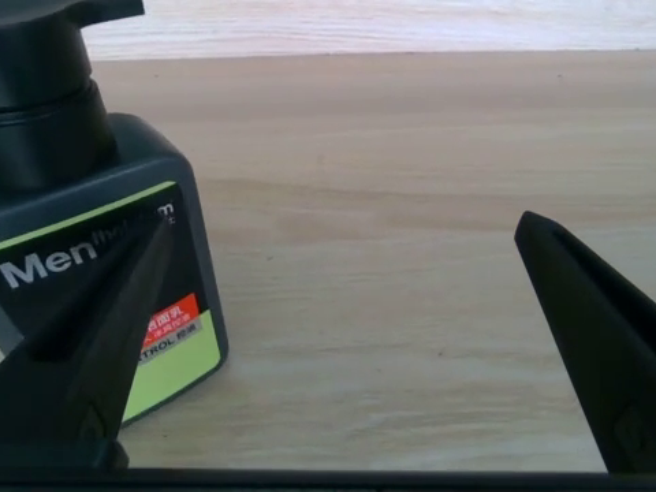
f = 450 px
Which one is farther, camera-wise: the surface at (226, 34) or the pump bottle @ (70, 260)?
Answer: The surface at (226, 34)
Not the pixel distance, the real one: how far is the surface at (469, 261) from the pump bottle @ (70, 260)?
Answer: Around 0.186 meters
I want to know how far the surface at (469, 261) is from the camera.
Answer: Around 0.236 meters
What's the distance from my viewpoint to the surface at (563, 190)?
Answer: Around 0.285 meters
Distance, the surface at (226, 34) to the surface at (563, 190)?
Answer: Around 0.341 meters
Say the depth of the surface at (649, 368).
Answer: Around 0.075 meters
How far off is the surface at (422, 105) from whoever took this picture?
Answer: Around 0.370 meters
the depth at the surface at (32, 383)?
Answer: Around 0.067 meters
